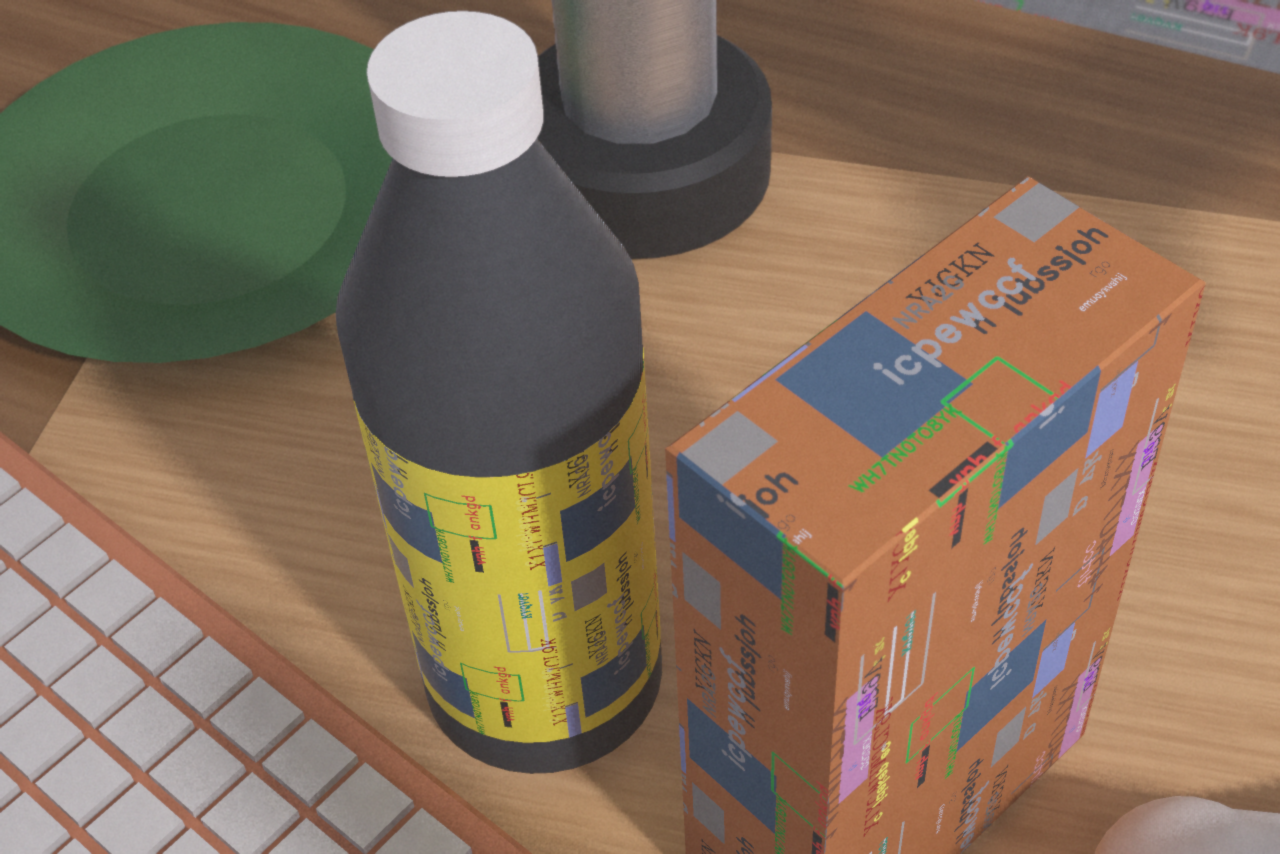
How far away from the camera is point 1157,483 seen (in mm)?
502

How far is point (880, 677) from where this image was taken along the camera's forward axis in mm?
327

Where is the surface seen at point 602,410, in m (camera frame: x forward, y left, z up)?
(0.364, 0.007, 0.003)

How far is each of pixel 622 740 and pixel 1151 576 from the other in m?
0.15

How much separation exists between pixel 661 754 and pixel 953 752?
0.307ft

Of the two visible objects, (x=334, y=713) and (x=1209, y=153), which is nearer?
(x=334, y=713)

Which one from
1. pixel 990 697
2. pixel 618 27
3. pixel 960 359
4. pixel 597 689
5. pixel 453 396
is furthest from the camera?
pixel 618 27

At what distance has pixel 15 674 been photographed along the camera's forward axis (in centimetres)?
45.7

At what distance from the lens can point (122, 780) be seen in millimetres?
436

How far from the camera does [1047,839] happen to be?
435 millimetres

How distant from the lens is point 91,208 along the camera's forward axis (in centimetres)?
58.7

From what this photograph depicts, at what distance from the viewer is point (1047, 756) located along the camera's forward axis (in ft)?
1.44

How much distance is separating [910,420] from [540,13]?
37.7 cm

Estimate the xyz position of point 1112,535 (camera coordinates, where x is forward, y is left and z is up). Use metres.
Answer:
(0.378, -0.097, -0.022)

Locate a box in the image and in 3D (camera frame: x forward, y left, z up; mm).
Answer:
(920, 539), at (304, -46, -19)

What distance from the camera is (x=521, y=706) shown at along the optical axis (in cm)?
42.8

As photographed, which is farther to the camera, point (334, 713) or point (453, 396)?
point (334, 713)

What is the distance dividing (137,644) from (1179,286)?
0.887ft
